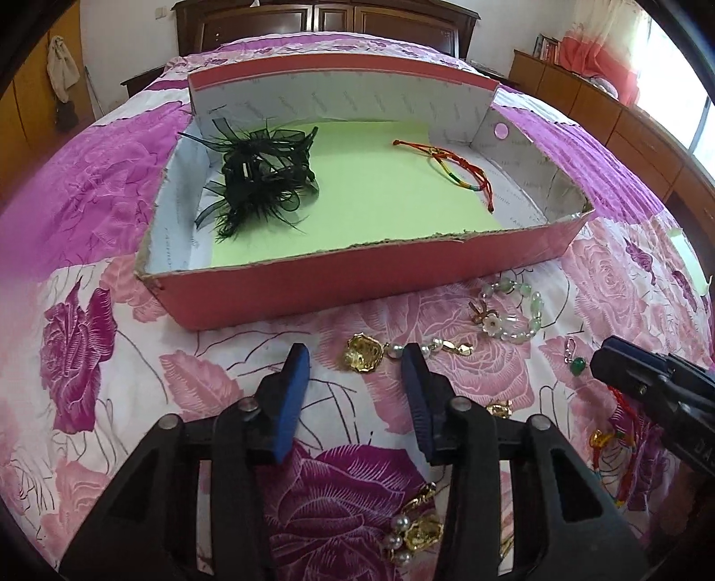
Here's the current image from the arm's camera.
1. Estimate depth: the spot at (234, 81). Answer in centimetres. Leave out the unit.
14.6
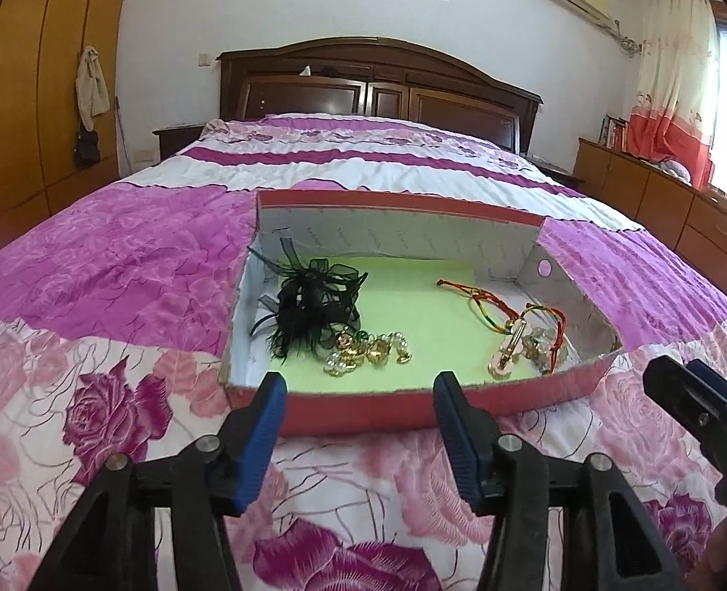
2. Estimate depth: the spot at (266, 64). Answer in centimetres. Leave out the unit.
150.4
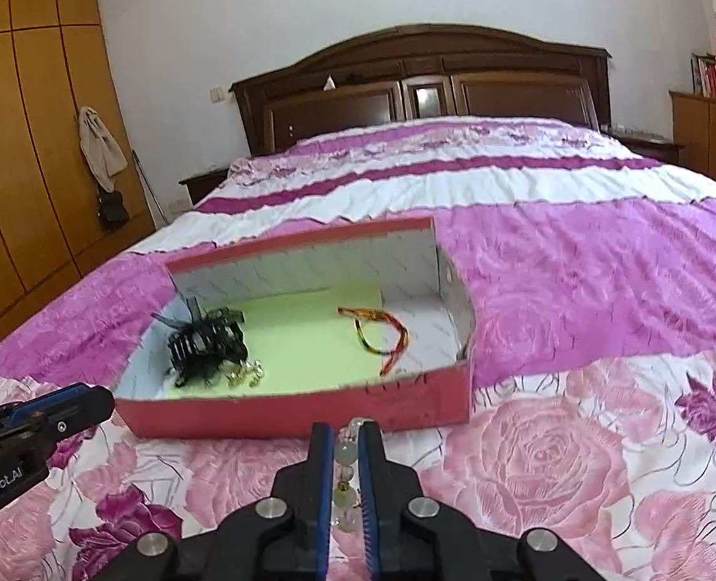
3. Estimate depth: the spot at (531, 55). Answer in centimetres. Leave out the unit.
159.4
